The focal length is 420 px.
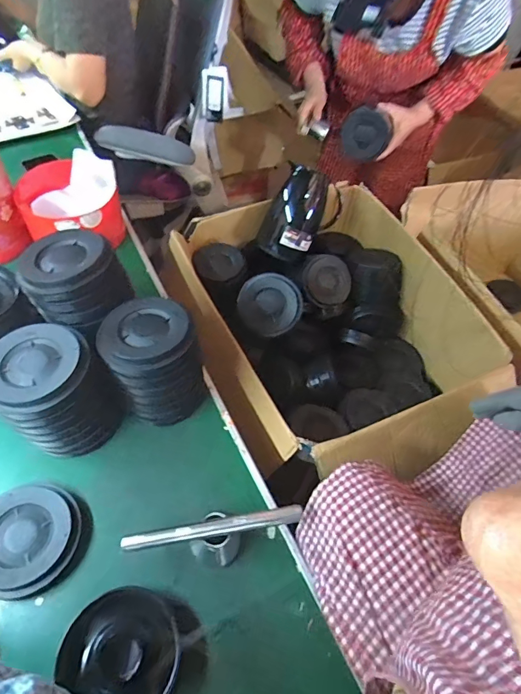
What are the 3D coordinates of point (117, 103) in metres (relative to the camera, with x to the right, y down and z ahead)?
(-0.390, -0.664, 1.138)

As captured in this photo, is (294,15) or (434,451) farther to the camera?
(294,15)

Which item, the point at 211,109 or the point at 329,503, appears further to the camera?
the point at 211,109

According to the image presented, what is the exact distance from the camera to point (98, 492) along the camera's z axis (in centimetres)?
53.3

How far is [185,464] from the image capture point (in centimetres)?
58.5

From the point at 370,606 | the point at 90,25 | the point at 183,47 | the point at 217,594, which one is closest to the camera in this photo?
the point at 370,606

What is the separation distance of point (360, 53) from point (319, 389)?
0.97m

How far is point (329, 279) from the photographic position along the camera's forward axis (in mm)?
1003

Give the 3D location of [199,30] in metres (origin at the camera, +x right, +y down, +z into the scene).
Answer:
(-0.165, -0.860, 1.133)

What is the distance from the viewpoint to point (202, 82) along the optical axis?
1.10 m

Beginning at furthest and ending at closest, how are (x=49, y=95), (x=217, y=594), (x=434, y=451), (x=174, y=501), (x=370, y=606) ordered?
(x=49, y=95) > (x=434, y=451) > (x=174, y=501) > (x=217, y=594) > (x=370, y=606)

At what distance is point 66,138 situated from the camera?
1.04 meters

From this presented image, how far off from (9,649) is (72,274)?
0.42 metres

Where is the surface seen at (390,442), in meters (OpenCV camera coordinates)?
(0.208, 0.153, 0.666)

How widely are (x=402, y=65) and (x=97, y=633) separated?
140.6 cm

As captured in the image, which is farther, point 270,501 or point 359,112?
point 359,112

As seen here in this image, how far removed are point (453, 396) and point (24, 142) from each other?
1114 mm

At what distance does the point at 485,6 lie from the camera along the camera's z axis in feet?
3.37

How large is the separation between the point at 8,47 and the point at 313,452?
4.192 feet

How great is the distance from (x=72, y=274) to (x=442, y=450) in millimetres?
616

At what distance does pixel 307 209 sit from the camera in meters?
1.11

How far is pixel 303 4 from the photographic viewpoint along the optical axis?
1175mm

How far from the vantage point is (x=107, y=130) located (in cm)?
109.4
